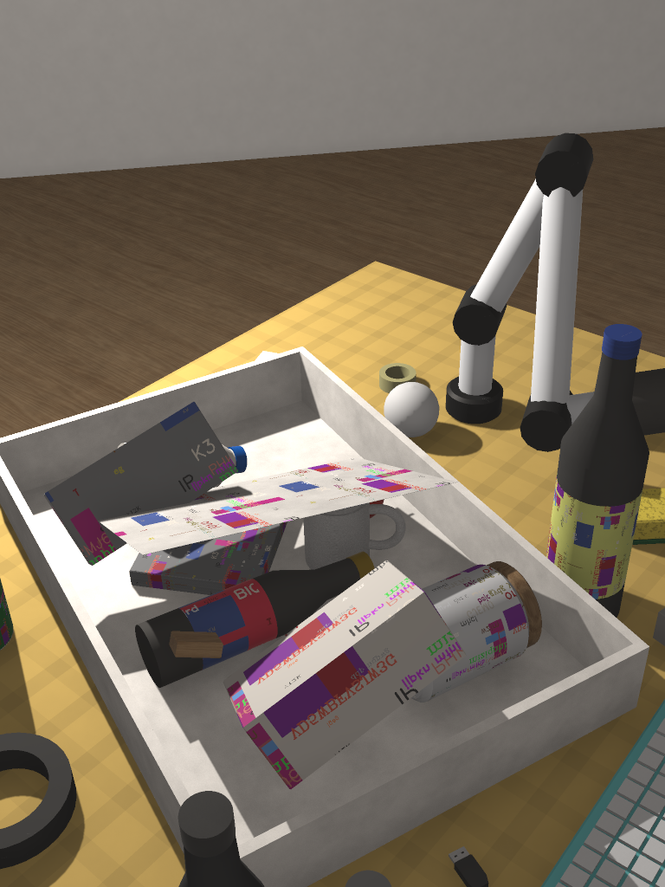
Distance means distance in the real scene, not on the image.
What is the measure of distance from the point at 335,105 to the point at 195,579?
340.9cm

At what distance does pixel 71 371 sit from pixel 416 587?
7.235ft

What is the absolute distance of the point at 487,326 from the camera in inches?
47.35

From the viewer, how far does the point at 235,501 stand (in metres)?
0.994

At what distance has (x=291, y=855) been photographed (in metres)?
0.747

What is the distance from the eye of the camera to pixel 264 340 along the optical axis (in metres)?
1.464

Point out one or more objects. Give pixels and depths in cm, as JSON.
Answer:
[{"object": "ball", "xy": [412, 409], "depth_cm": 121.7}]

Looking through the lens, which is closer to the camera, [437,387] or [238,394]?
[238,394]

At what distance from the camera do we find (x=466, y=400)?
1.264 metres

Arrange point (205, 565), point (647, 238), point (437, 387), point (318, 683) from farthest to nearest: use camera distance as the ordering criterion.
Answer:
1. point (647, 238)
2. point (437, 387)
3. point (205, 565)
4. point (318, 683)

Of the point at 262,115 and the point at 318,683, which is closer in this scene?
the point at 318,683

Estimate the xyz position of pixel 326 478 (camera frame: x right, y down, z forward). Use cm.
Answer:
(-0.6, 3.5, 104.6)

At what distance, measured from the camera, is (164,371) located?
2817mm

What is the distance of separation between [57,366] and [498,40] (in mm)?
2305

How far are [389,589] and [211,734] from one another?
0.717ft

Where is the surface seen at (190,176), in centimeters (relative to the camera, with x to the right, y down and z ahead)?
(-55.2, -103.5, 402.1)

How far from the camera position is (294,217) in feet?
12.025

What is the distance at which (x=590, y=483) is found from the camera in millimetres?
895
